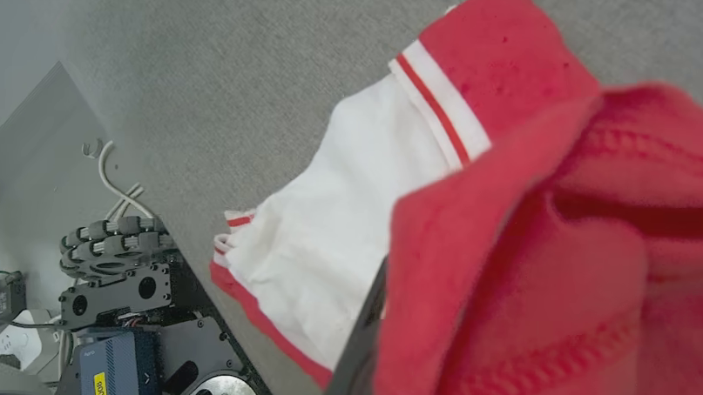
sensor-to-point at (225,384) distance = 0.456 m.
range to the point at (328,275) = 0.181 m.
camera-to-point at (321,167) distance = 0.198 m.
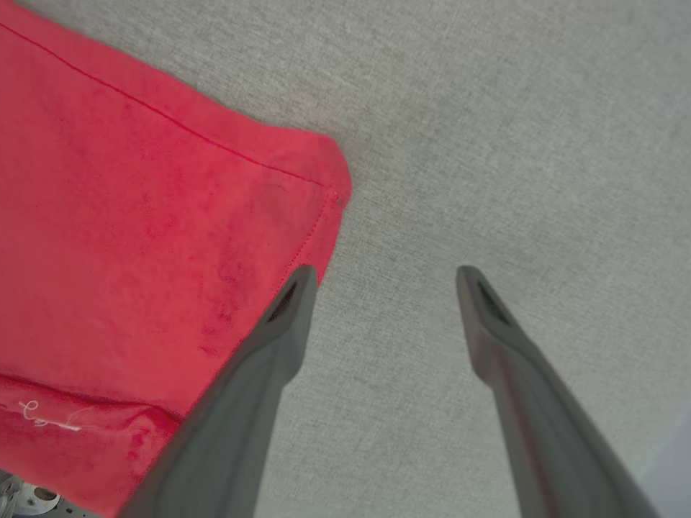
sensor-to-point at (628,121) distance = 0.170 m.
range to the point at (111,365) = 0.188 m.
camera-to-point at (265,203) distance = 0.163 m.
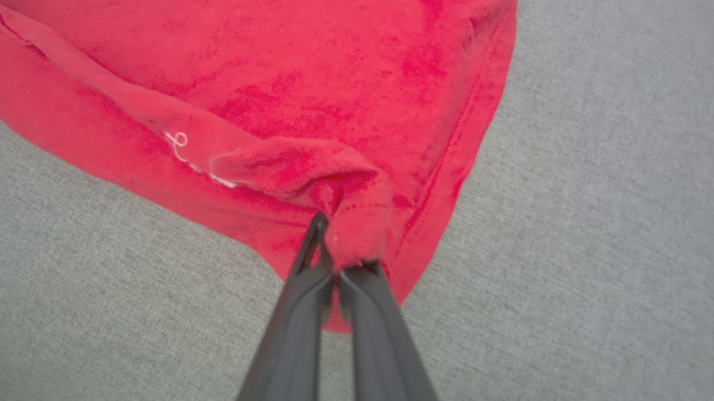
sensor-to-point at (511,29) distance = 0.232 m.
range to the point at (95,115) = 0.184 m.
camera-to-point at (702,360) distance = 0.187 m.
